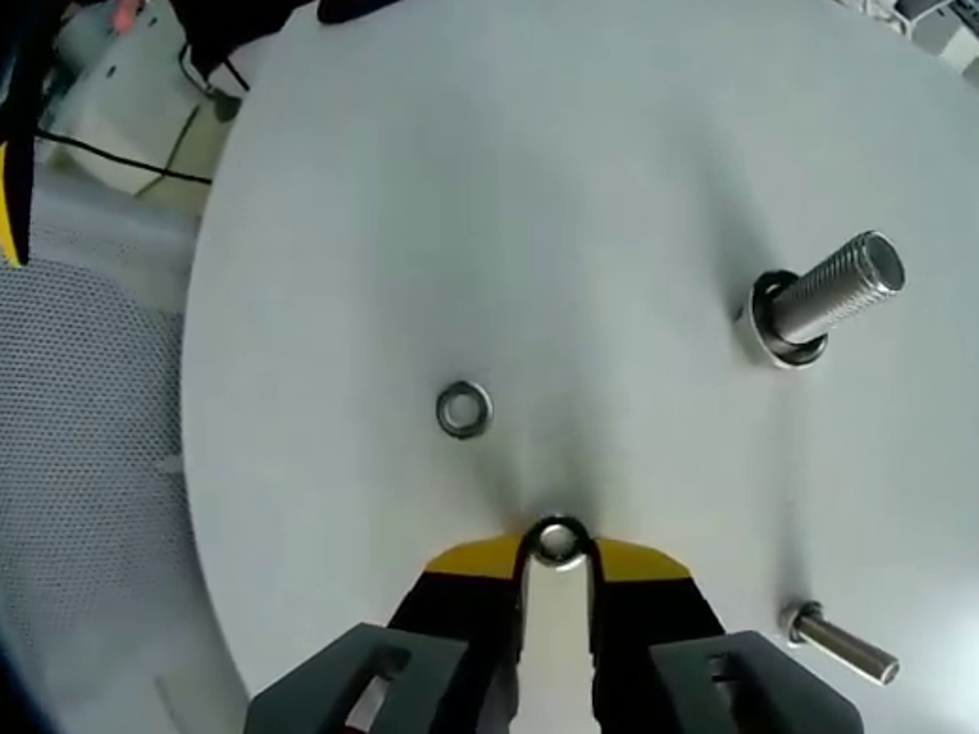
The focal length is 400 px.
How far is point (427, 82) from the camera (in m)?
0.164
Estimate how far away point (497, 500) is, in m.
0.124
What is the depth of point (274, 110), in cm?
16.7
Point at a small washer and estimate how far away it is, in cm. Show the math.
Pixel: (464, 404)
Endpoints: (464, 382), (464, 438)
Size in the image = 438 − 382 = 56 px
Physical size ≈ 1.9 cm
Distance from the camera = focal length × physical size / size in the image = 400 × 1.9 / 56 = 13.6 cm
